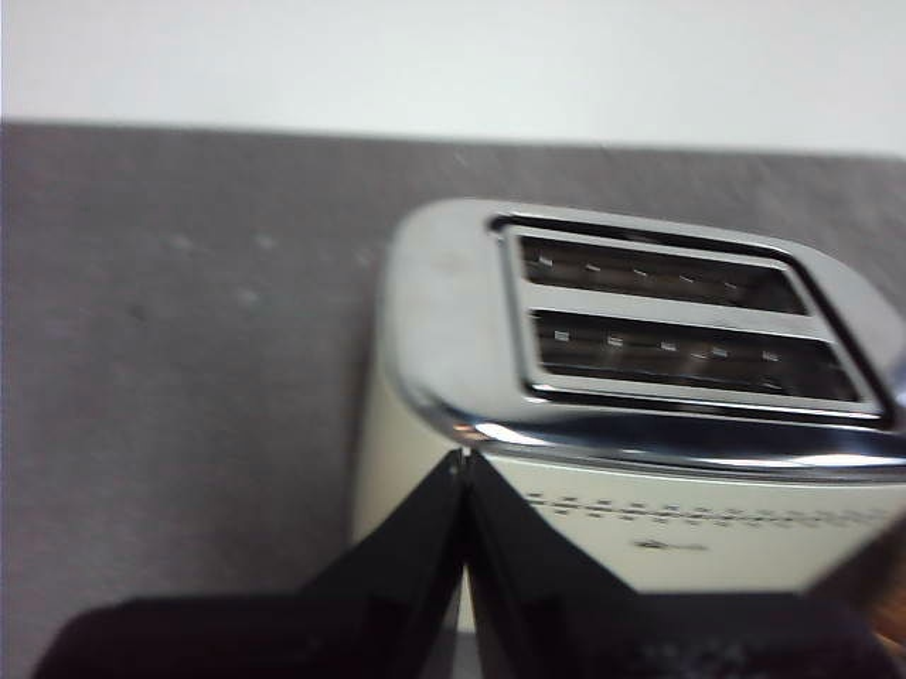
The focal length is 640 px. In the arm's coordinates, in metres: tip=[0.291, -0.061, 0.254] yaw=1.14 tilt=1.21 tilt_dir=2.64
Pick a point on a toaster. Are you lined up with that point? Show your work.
Toaster: pixel (684, 389)
Going straight down, the gripper lands: below the image
Gap right in the image ≈ 0.093 m
Gap up in the image ≈ 0.085 m
Image right, in the arm's axes = (cos(yaw), sin(yaw)) = (cos(1.14), sin(1.14)) = (0.418, 0.909)
Image up, in the arm's axes = (-sin(yaw), cos(yaw)) = (-0.909, 0.418)
Move = gap right × image right + gap up × image up = 0.093 × (0.418, 0.909) + 0.085 × (-0.909, 0.418) = (-0.038, 0.120) m
New position = tip + move = (0.291, -0.061) + (-0.038, 0.120) = (0.253, 0.059) m
Length of the move = √((-0.038)² + 0.120²) = 0.126 m
Lined up (within 0.02 m)? 0.126 ≥ 0.02, so no
